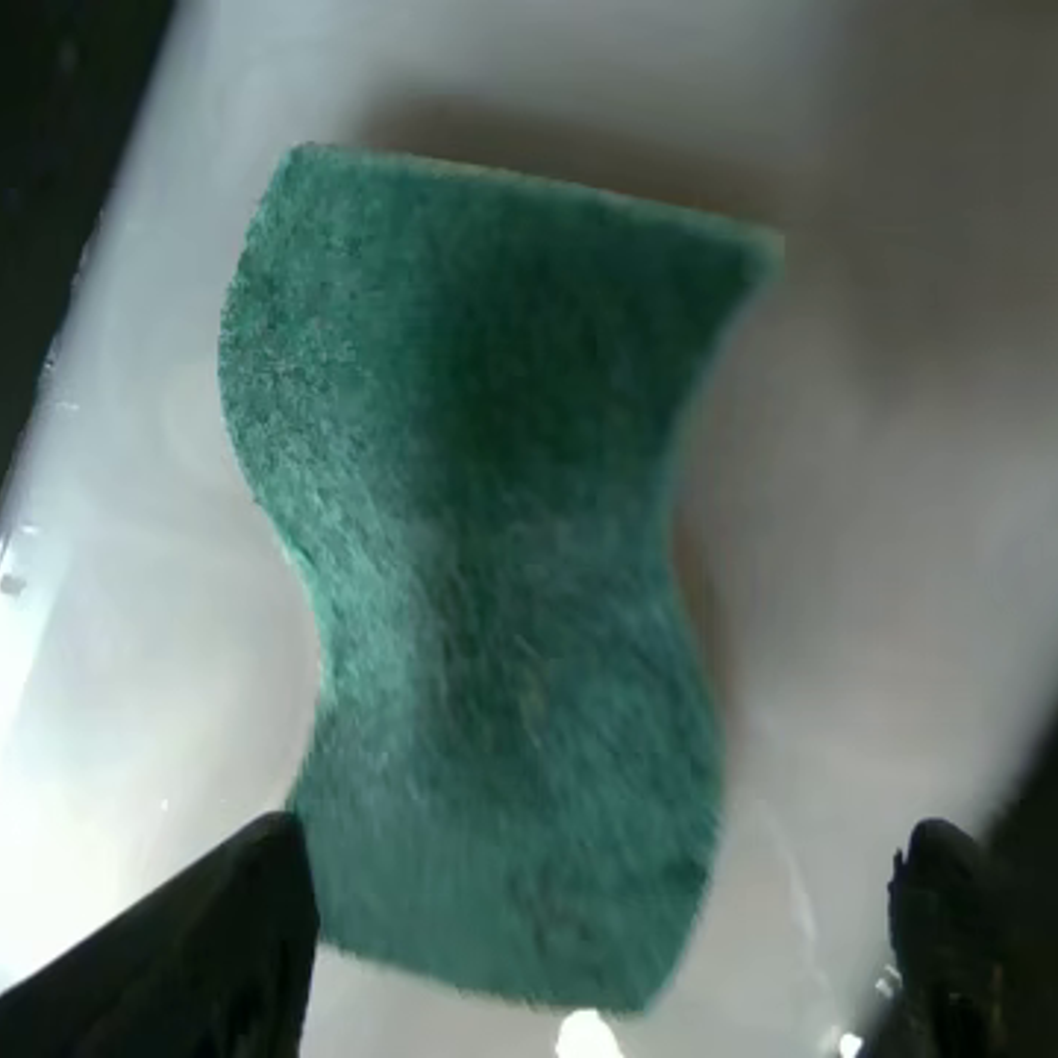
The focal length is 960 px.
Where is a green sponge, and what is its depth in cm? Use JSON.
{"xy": [474, 312], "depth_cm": 12.0}
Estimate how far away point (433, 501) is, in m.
0.126
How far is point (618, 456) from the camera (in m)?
0.127
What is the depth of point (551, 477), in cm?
12.6
